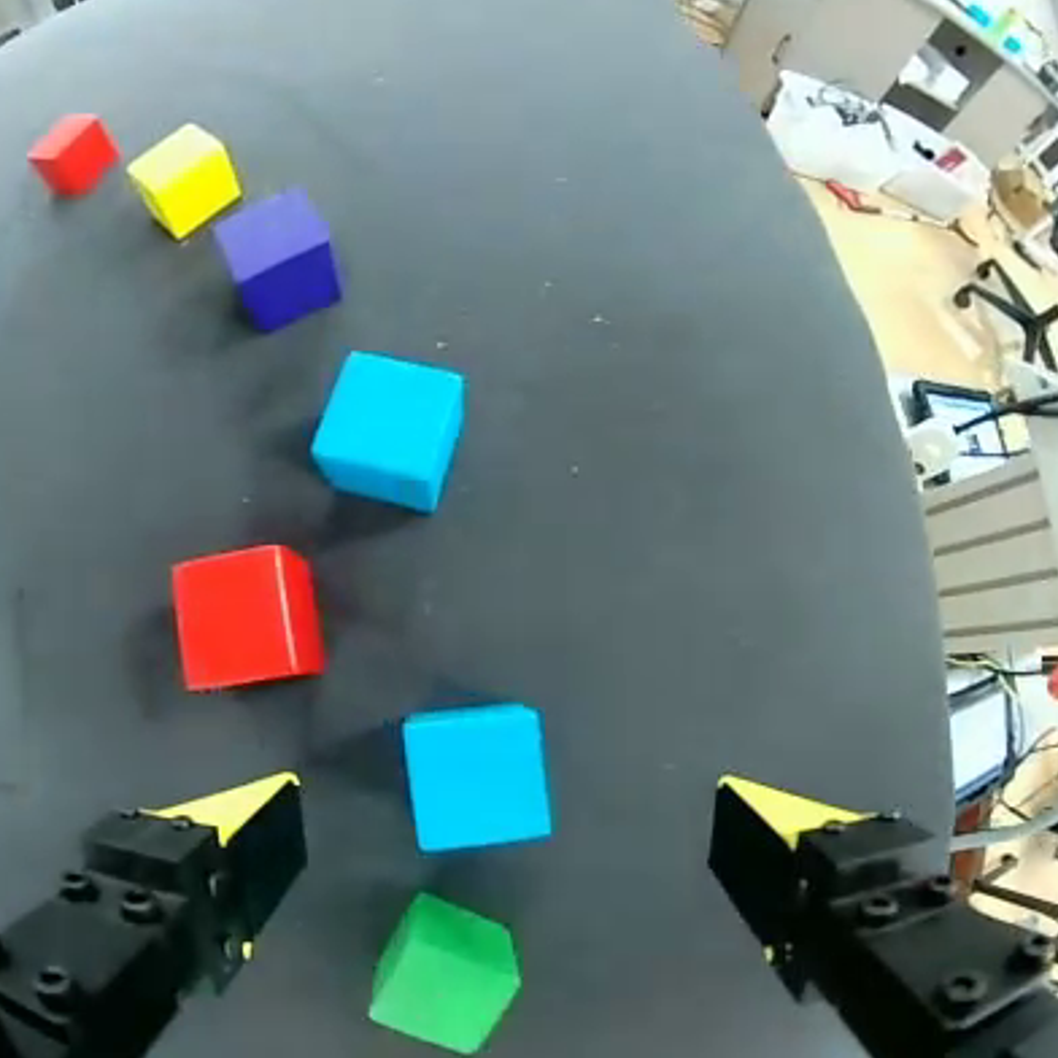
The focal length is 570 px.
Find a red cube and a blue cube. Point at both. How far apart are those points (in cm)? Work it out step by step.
Red cube: at (246, 616), depth ≈ 12.1 cm
Blue cube: at (479, 778), depth ≈ 12.2 cm
Offset in the image plane ≈ 6.4 cm
Depth offset = 12.2 - 12.1 = 0.1 cm
Distance = sqrt(offset in the image plane^2 + depth offset^2) = sqrt(6.4^2 + 0.1^2) = 6.4 cm
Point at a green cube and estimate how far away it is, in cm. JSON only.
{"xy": [443, 972], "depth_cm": 11.3}
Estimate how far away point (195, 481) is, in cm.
15.3
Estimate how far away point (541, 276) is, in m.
0.174
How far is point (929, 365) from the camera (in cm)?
112.1
